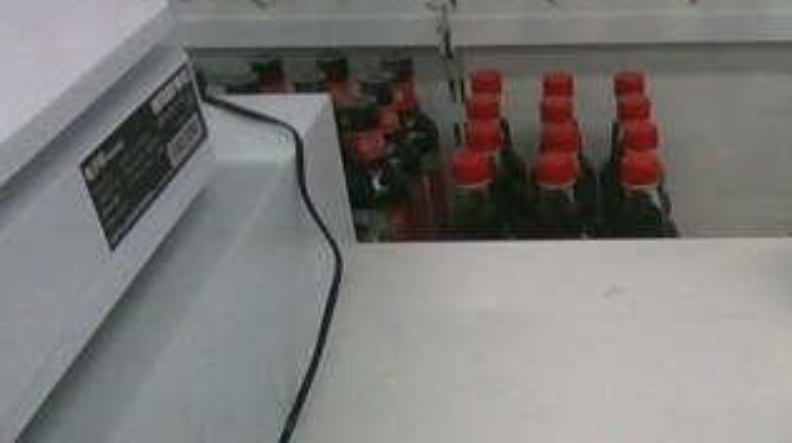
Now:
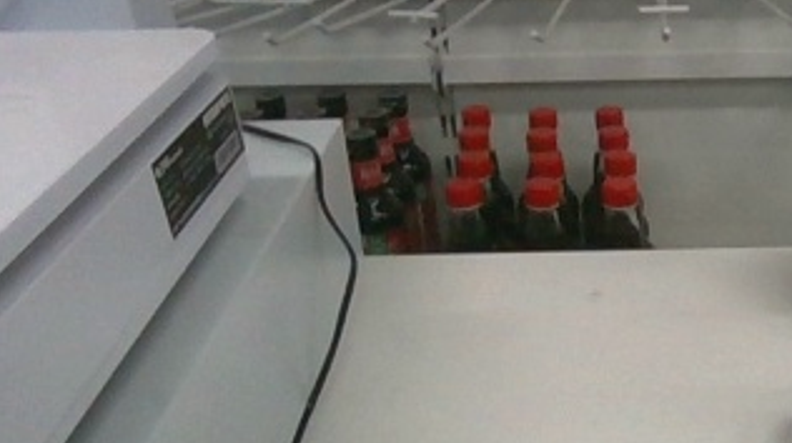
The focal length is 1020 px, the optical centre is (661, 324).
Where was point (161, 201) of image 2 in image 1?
[94, 207]
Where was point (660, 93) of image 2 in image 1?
[684, 57]
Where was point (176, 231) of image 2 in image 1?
[115, 241]
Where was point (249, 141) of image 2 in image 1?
[216, 123]
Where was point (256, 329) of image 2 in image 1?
[221, 347]
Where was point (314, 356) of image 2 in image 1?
[296, 366]
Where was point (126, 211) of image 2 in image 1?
[45, 223]
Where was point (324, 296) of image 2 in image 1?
[305, 300]
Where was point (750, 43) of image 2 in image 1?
[782, 4]
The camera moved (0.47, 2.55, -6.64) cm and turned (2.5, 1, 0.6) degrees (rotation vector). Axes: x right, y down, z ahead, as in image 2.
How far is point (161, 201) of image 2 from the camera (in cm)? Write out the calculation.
Match in image 1: (94, 207)
Lens distortion: small
Without the rotation = (94, 207) rotated by (-2.5, -1, -0.6) degrees = (72, 257)
Shift in x = 72 - 161 = -89 px
Pixels from centre = 72 - 661 = -589 px
Depth = (focal length * move right - pixels from centre * move ahead) / shift = (1020 * 0.47 - (-589) * (-6.64)) / (-89) = (479.4 - 3910.96) / (-89) = -3431.56 / (-89) = 38.6 cm
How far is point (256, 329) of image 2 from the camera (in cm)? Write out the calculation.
Match in image 1: (221, 347)
Lens distortion: small
Without the rotation = (221, 347) rotated by (-2.5, -1, -0.6) degrees = (199, 397)
Shift in y = 397 - 329 = 68 px
Pixels from centre = 397 - 324 = 73 px
Depth = (focal length * move down - pixels from centre * move ahead) / shift = (1020 * 2.55 - 73 * (-6.64)) / 68 = (2601 - (-484.72)) / 68 = 3085.72 / 68 = 45.4 cm
